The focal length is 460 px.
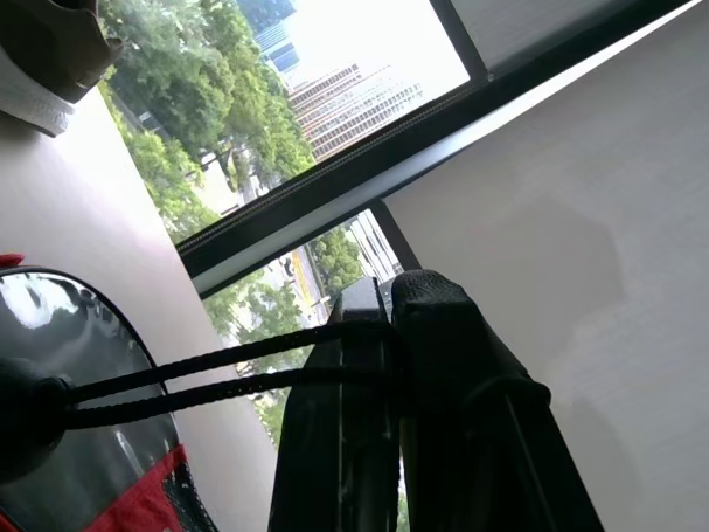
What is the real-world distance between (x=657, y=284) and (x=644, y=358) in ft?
0.342

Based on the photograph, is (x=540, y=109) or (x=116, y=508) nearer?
(x=116, y=508)

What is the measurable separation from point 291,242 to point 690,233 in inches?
23.69

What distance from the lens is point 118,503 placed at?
19.1cm

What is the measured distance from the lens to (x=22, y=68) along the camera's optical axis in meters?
0.298

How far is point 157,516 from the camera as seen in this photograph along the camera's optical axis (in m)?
0.213

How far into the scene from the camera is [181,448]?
26.2 centimetres

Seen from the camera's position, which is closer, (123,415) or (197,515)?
(123,415)

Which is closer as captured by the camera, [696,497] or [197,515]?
[197,515]

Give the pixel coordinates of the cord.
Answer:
[211, 393]

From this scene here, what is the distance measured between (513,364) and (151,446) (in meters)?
0.221

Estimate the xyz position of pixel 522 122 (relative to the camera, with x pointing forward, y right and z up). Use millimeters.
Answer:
(726, 263, 225)

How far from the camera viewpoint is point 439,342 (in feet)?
0.221

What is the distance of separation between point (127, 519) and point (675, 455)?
72.7 centimetres

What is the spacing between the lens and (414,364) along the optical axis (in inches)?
2.56

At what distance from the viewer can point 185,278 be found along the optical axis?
1.623ft

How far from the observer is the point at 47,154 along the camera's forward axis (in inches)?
13.42

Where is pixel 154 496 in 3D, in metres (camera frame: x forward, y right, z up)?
(0.218, -0.096, -0.111)
